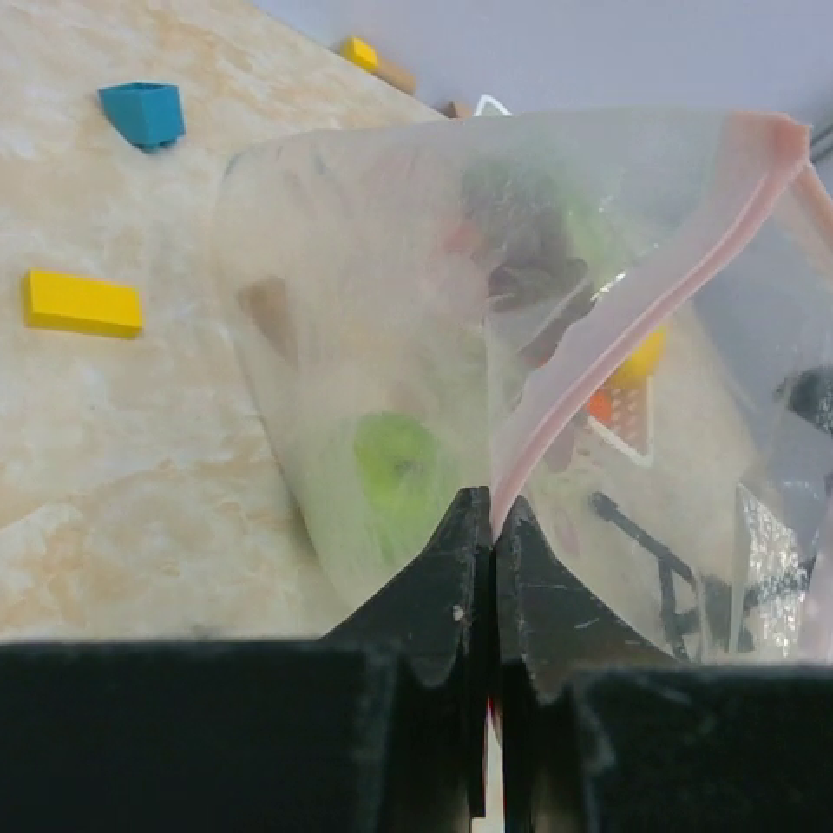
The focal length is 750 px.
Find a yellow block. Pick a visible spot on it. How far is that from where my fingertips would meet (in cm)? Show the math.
Where the fingertips would meet: at (490, 514), depth ≈ 14.9 cm
Yellow block: at (77, 304), depth ≈ 35.4 cm
Forward = object depth - fingertip depth = 35.4 - 14.9 = 20.5 cm
Right of the fingertips ≈ -19.7 cm
Down from the fingertips ≈ -7.3 cm
Straight-line distance = sqrt(forward^2 + right^2 + down^2) = sqrt(20.5^2 + (-19.7)^2 + (-7.3)^2) = 29.4 cm
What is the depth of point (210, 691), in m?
0.033
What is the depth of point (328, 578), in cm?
38.7
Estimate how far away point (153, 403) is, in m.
0.371
